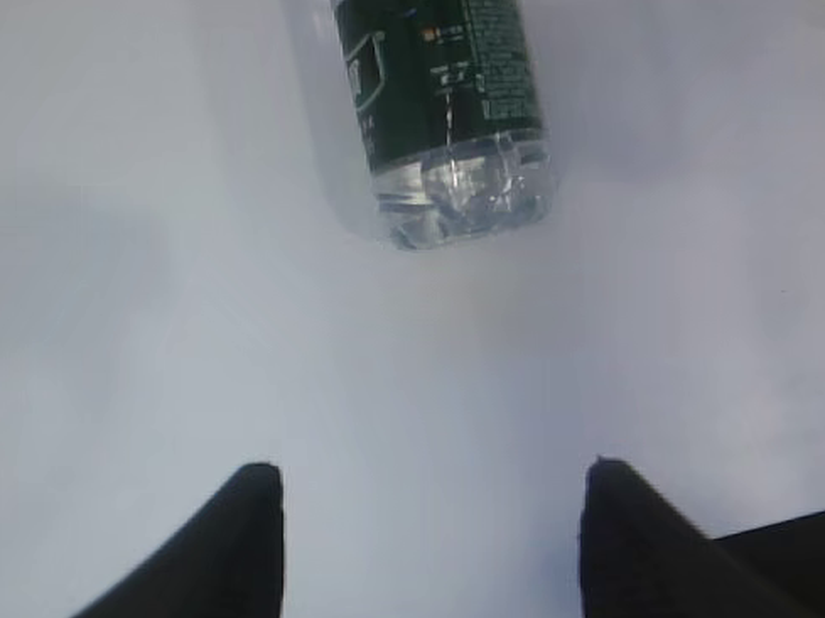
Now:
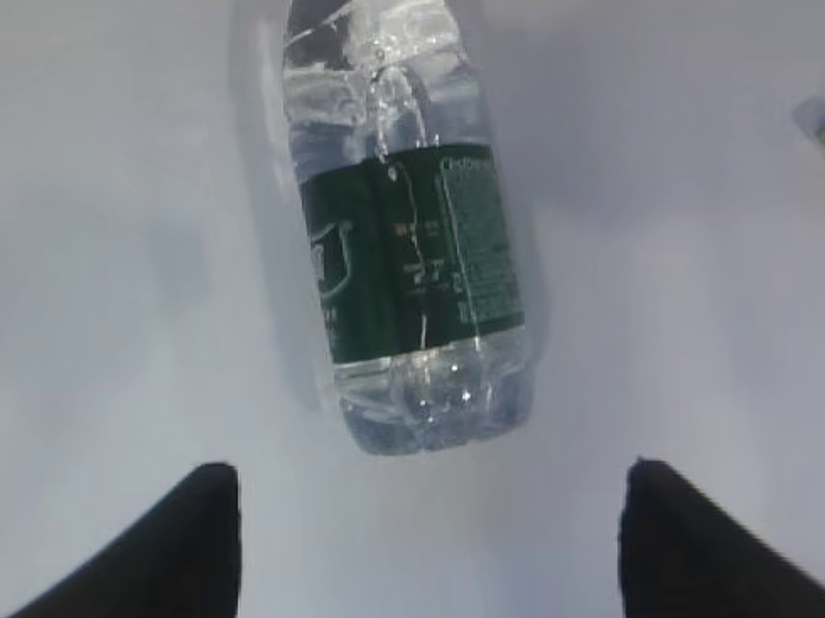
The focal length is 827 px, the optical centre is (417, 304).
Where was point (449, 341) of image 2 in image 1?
[473, 137]
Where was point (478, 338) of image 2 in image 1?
[499, 135]
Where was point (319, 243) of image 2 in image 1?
[355, 59]
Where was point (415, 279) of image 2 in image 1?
[442, 80]
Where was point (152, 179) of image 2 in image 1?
[201, 22]
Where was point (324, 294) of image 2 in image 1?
[360, 106]
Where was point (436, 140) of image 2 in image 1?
out of view
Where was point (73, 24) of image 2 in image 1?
out of view
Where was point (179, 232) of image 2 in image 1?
[226, 70]
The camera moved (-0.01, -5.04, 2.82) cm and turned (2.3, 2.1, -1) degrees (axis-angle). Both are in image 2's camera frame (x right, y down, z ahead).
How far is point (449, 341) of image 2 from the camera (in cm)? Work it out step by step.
Same point in image 1: (473, 137)
Lens distortion: small
Corrected for the turn = (473, 137) rotated by (-2.3, -2.1, 1) degrees = (445, 172)
Parallax in y = 172 - 341 = -169 px
Pixels from centre = 172 - 304 = -132 px
Depth = (focal length * move down - pixels from centre * move ahead) / parallax = (827 * (-5.04) - (-132) * 2.82) / (-169) = (-4168.08 - (-372.24)) / (-169) = -3795.84 / (-169) = 22.5 cm
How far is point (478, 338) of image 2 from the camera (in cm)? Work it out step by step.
Same point in image 1: (499, 135)
Lens distortion: small
Corrected for the turn = (499, 135) rotated by (-2.3, -2.1, 1) degrees = (471, 171)
Parallax in y = 171 - 338 = -167 px
Pixels from centre = 171 - 304 = -133 px
Depth = (focal length * move down - pixels from centre * move ahead) / parallax = (827 * (-5.04) - (-133) * 2.82) / (-167) = (-4168.08 - (-375.06)) / (-167) = -3793.02 / (-167) = 22.7 cm
